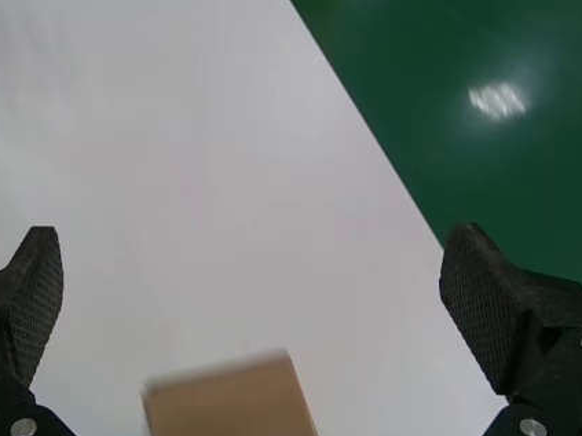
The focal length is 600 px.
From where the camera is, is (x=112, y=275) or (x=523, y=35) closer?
(x=112, y=275)

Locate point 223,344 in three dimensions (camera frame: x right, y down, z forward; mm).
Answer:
(-51, 93, 440)

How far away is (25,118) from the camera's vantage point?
52.0 centimetres

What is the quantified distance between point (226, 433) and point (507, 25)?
59.9 cm

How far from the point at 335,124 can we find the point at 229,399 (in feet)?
1.328

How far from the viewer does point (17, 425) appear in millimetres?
79

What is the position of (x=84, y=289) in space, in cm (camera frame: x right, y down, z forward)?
(-15.9, 5.5, 44.6)

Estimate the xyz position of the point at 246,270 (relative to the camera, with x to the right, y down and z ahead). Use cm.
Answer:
(-3.6, 4.1, 47.4)

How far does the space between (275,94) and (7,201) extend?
0.262m

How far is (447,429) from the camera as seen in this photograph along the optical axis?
1.426ft

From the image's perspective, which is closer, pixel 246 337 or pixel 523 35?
pixel 246 337

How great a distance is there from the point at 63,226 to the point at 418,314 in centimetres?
28.9

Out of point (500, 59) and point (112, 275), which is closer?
point (112, 275)

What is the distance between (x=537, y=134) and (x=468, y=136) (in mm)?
67

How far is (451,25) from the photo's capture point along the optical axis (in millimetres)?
649

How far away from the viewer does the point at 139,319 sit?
0.441 metres

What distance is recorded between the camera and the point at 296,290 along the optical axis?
47.1cm

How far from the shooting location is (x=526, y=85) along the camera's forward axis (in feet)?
2.028

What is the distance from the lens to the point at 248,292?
0.465 metres

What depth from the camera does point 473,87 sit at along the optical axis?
0.609m

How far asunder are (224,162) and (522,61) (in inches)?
12.92
